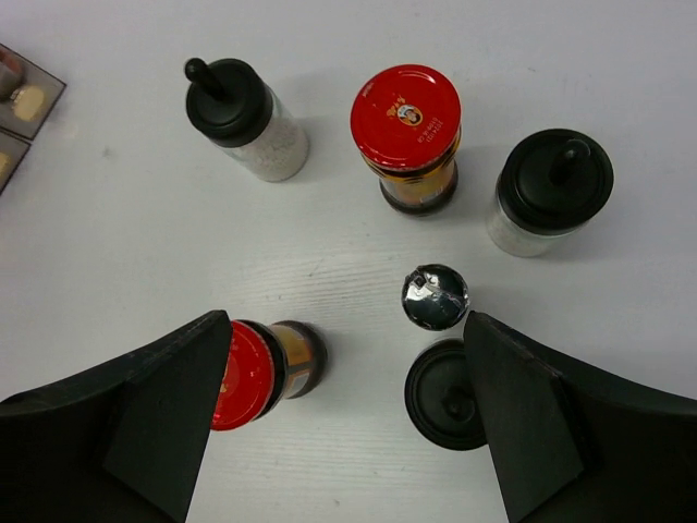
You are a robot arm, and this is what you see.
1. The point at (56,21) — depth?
51 cm.
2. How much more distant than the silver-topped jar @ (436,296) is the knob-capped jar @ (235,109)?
5 cm.
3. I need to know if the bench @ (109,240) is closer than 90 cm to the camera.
Yes.
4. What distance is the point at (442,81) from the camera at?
25 cm.
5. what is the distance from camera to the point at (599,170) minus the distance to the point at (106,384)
16 cm.
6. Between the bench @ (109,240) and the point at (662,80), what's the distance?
53 cm.
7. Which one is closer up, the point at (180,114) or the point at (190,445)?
The point at (190,445).
